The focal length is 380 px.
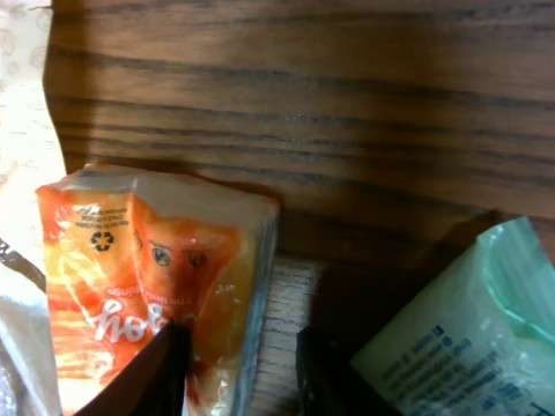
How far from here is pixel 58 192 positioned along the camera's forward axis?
8.1 centimetres

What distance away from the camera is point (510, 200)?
8.3 cm

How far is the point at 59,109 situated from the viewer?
97mm

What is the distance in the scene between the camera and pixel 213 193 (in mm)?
89

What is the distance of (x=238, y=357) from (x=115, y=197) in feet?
0.150

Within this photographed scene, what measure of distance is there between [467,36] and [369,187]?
3.5 cm

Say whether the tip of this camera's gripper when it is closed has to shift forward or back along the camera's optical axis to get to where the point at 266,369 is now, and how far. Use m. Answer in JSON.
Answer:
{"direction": "forward", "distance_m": 0.018}

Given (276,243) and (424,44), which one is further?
(276,243)

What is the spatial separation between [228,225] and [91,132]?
0.167 ft

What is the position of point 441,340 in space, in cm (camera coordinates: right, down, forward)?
(3.3, 2.7, 7.8)

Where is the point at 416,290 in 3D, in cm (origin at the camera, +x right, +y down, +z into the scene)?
(3.4, 2.0, 9.4)

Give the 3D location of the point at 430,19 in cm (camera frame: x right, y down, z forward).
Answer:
(2.9, -3.7, 7.4)

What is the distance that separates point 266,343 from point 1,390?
8.5cm

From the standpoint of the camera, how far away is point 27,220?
3.64 inches

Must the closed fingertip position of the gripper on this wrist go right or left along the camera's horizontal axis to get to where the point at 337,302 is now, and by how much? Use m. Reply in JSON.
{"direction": "right", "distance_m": 0.024}

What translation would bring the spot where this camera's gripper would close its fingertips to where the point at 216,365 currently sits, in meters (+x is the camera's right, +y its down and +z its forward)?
(-0.005, 0.001, -0.012)

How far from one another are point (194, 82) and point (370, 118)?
41 mm

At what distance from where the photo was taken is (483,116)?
78 millimetres

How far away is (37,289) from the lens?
0.103 meters

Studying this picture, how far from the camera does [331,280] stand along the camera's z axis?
98 millimetres

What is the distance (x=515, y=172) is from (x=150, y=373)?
82mm

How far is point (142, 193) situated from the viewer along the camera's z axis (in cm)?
8.4

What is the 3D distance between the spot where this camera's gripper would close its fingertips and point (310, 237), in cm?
3.2
